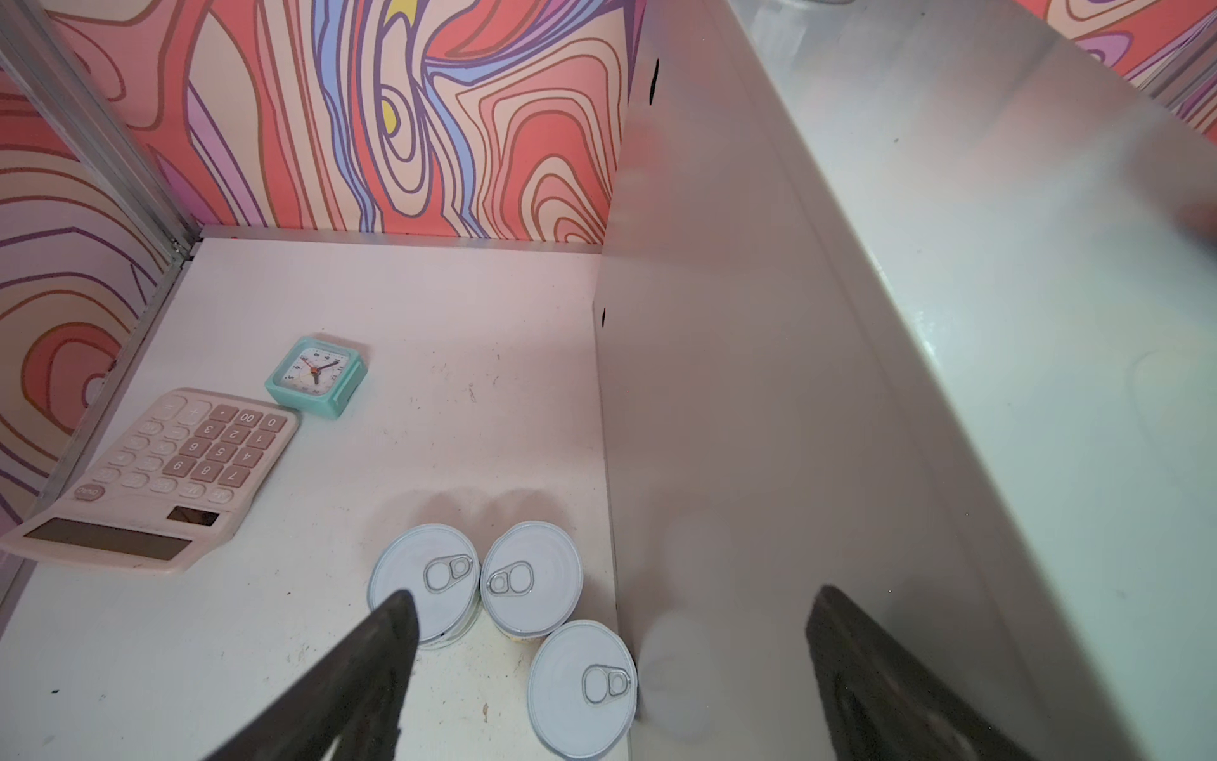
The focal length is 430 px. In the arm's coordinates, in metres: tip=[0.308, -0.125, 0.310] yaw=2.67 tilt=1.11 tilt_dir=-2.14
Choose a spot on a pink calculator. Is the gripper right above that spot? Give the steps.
Pink calculator: pixel (157, 474)
Where the gripper would land: (539, 678)
Offset right in the image ≈ -0.315 m
Offset up in the image ≈ 0.130 m
Image right, in the arm's axes = (cos(yaw), sin(yaw)) = (cos(2.67), sin(2.67)) = (-0.891, 0.454)
Image up, in the arm's axes = (-sin(yaw), cos(yaw)) = (-0.454, -0.891)
Move = offset right × image right + offset up × image up = -0.315 × (-0.891, 0.454) + 0.130 × (-0.454, -0.891) = (0.222, -0.259) m
New position = tip + move = (0.308, -0.125) + (0.222, -0.259) = (0.530, -0.384) m
Distance to move = √(0.222² + (-0.259)²) = 0.341 m
Lined up (within 0.02 m)? 0.341 ≥ 0.02, so no
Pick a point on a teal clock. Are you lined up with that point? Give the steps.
Teal clock: pixel (315, 375)
Where the gripper would land: (539, 678)
Offset right in the image ≈ -0.231 m
Offset up in the image ≈ 0.227 m
Image right, in the arm's axes = (cos(yaw), sin(yaw)) = (cos(2.67), sin(2.67)) = (-0.891, 0.454)
Image up, in the arm's axes = (-sin(yaw), cos(yaw)) = (-0.454, -0.891)
Move = offset right × image right + offset up × image up = -0.231 × (-0.891, 0.454) + 0.227 × (-0.454, -0.891) = (0.103, -0.307) m
New position = tip + move = (0.308, -0.125) + (0.103, -0.307) = (0.411, -0.432) m
Distance to move = √(0.103² + (-0.307)²) = 0.324 m
Lined up (within 0.02 m)? 0.324 ≥ 0.02, so no
